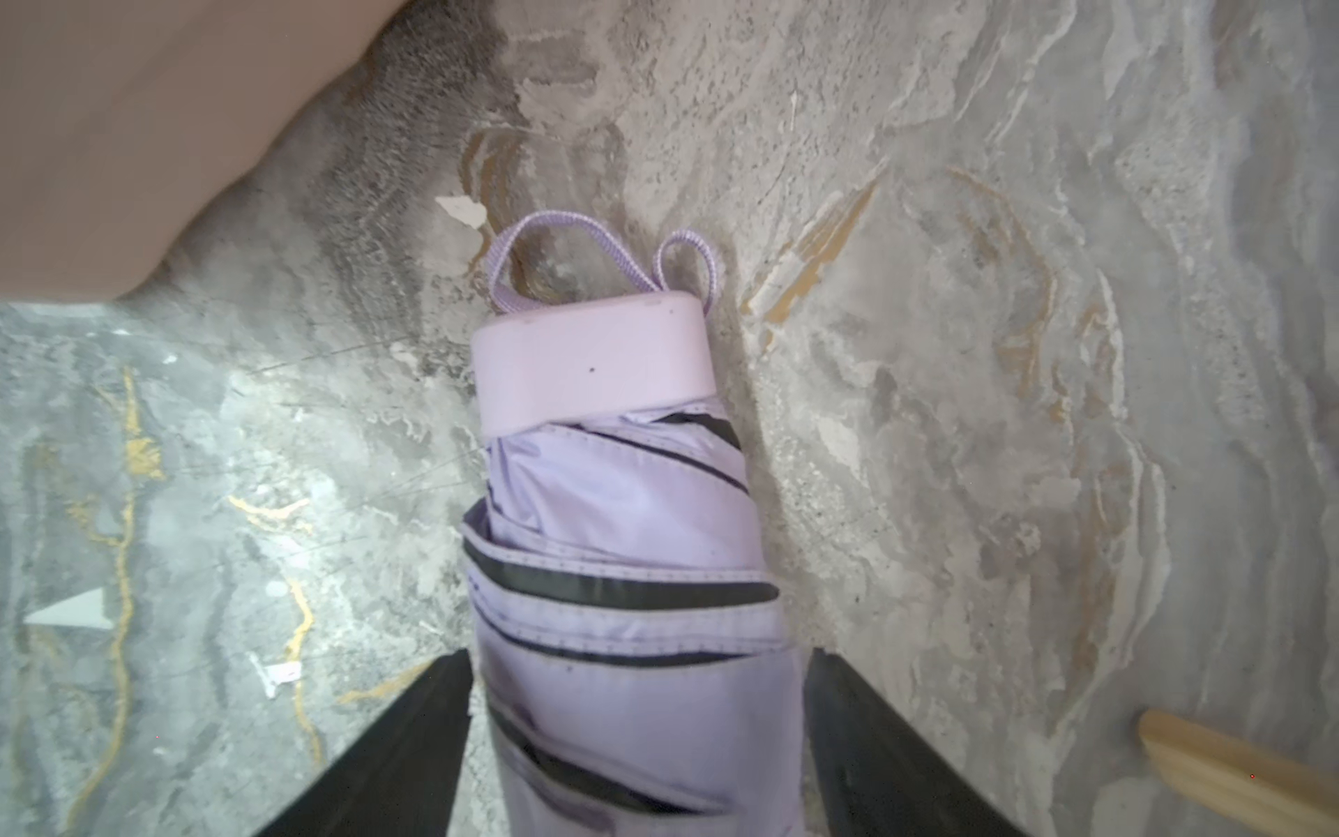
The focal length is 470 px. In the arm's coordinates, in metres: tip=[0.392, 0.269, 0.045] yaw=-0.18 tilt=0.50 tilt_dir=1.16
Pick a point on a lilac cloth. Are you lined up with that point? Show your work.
Lilac cloth: at (623, 552)
Going straight down, the gripper lands at: (632, 617)
Offset right in the picture ~ -0.004 m
Offset up in the picture ~ 0.024 m
Picture right, in the arm's axes = (cos(yaw), sin(yaw)) = (cos(-0.18), sin(-0.18)) = (0.984, -0.179)
Picture up, in the arm's axes = (-sin(yaw), cos(yaw)) = (0.179, 0.984)
Move = offset right * picture right + offset up * picture up = -0.004 * (0.984, -0.179) + 0.024 * (0.179, 0.984) = (0.000, 0.024) m
Goal = tip + move = (0.392, 0.269) + (0.000, 0.024) = (0.392, 0.293) m
Distance to move = sqrt(0.000**2 + 0.024**2) = 0.024 m
Lined up (within 0.02 m)? 0.024 >= 0.02, so no
